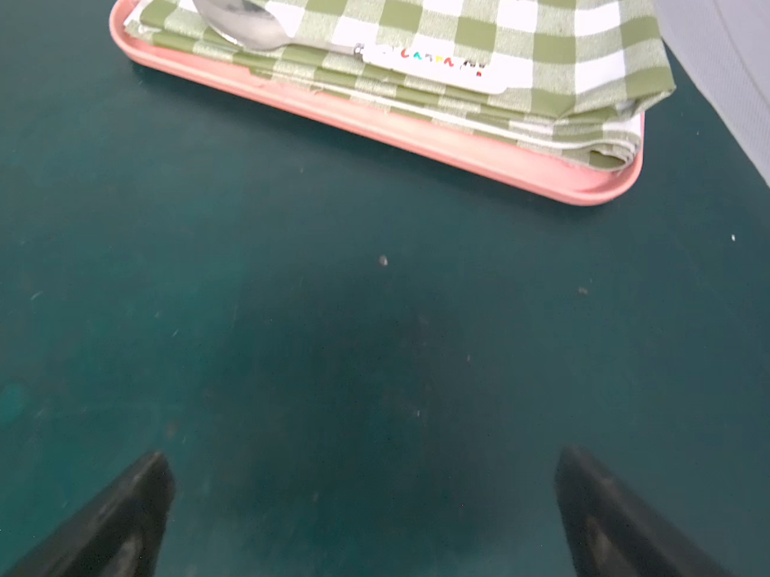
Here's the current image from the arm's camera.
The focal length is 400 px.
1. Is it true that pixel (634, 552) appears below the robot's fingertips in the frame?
Yes
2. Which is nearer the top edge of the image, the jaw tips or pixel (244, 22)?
Pixel (244, 22)
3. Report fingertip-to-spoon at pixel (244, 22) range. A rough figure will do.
231mm
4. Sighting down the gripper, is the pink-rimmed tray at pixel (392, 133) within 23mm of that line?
No
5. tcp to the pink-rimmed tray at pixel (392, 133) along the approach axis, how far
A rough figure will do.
163mm
